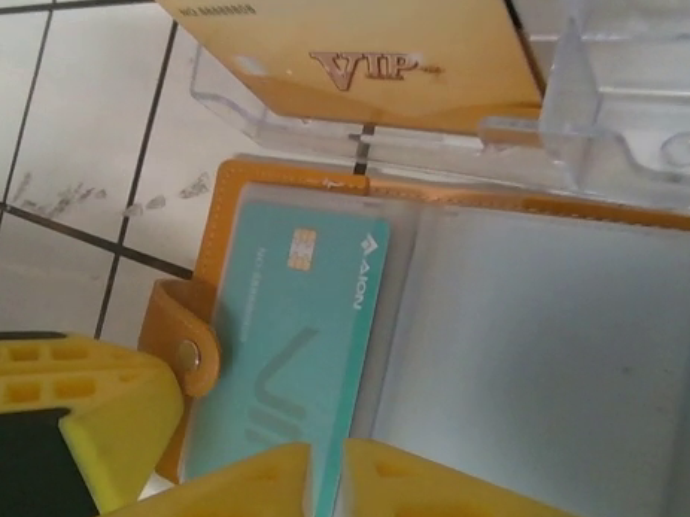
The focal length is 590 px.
1. What is the depth gap between the gripper fingertips and the teal chip card at pixel x=301, y=338, along the approach direction only?
Measured along the approach axis, the fingertips are short of the teal chip card at pixel x=301, y=338 by 6.1 cm.
2. what sideways move puts the gripper in line with the teal chip card at pixel x=301, y=338?
For the fingers to line up with the teal chip card at pixel x=301, y=338, the hand should shift 0.6 cm to the left.
